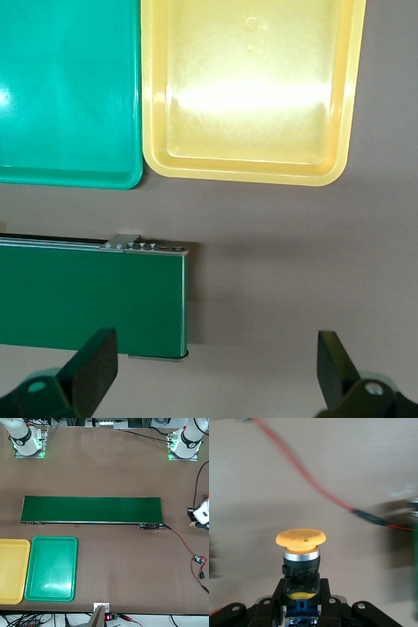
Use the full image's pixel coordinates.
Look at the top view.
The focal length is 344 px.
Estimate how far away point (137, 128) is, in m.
0.45
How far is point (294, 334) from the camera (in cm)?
52.6
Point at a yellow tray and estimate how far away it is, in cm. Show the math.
Position in the image: (250, 87)
Edges: (143, 93), (354, 93)
Apparent span = 354 - 143 = 211 px
Physical span ~ 26.3 cm
Depth = focal length * physical span / apparent span = 344 * 26.3 / 211 = 42.9 cm
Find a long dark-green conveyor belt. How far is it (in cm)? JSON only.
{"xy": [64, 297], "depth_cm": 45.8}
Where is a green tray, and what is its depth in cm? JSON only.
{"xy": [45, 87], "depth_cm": 46.3}
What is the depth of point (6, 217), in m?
0.51
